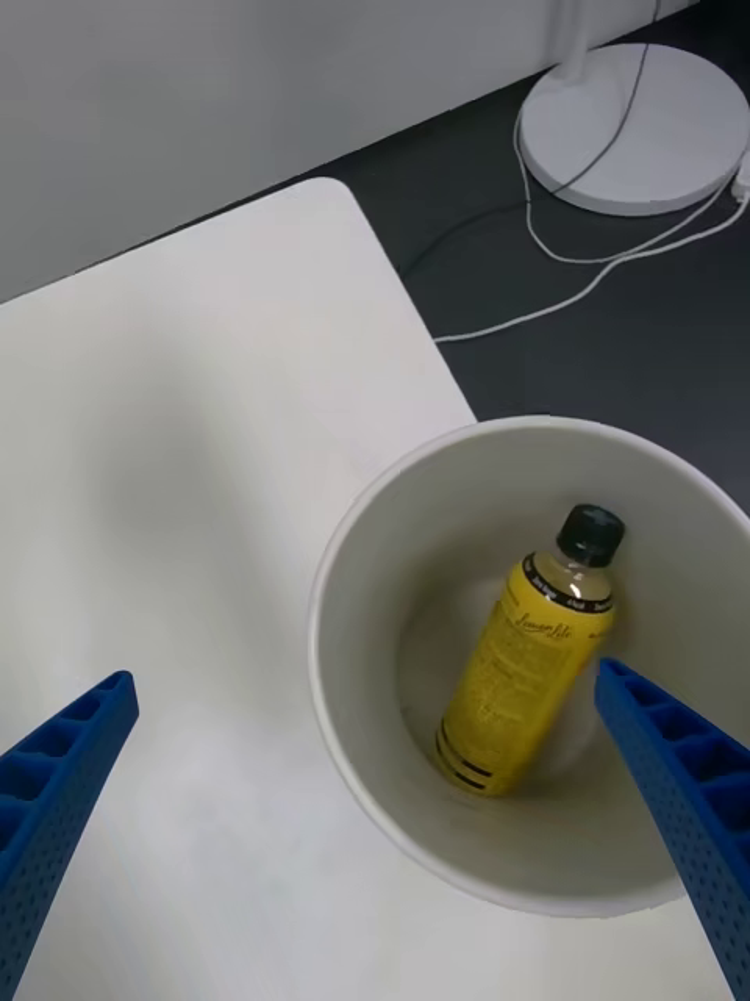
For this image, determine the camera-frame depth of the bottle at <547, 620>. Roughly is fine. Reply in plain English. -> About 335 millimeters.
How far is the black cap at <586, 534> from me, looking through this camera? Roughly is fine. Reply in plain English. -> 328 millimeters from the camera.
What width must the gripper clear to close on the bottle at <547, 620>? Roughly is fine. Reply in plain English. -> 58 millimeters wide.
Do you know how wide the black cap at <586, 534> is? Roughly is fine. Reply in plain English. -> I'd say 30 millimeters.
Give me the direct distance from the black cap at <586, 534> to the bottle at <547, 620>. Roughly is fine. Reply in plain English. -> Just about 51 millimeters.
